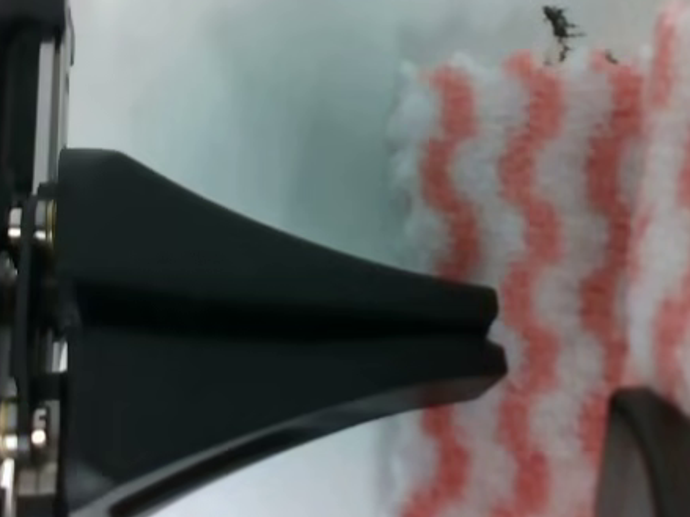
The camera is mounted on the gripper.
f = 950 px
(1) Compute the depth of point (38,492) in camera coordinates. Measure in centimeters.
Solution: Approximately 11.2 centimeters
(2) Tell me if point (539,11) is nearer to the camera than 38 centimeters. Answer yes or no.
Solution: Yes
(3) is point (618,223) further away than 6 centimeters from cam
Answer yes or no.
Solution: Yes
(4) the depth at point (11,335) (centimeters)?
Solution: Approximately 11.4 centimeters
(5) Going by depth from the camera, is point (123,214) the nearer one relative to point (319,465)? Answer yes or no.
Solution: Yes
